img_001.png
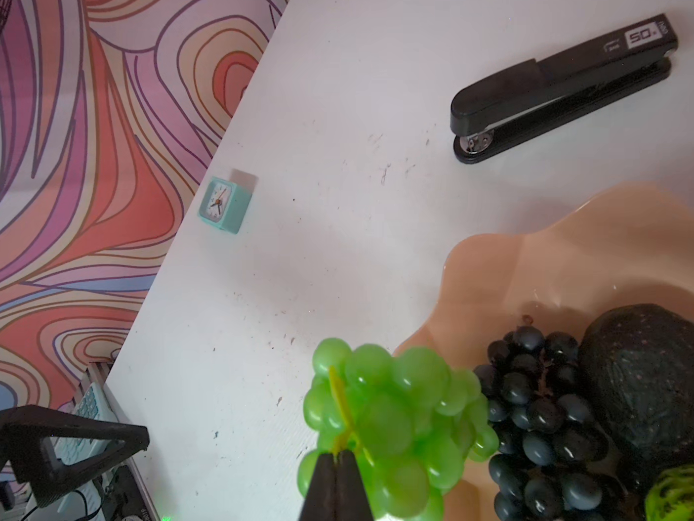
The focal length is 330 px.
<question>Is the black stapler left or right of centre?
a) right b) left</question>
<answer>a)</answer>
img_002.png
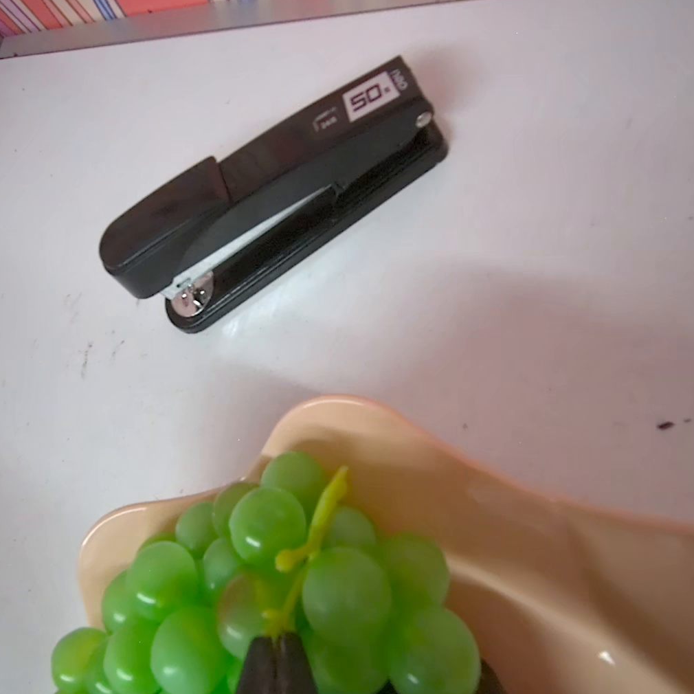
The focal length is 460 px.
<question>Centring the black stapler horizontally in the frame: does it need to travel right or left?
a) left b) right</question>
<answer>b)</answer>
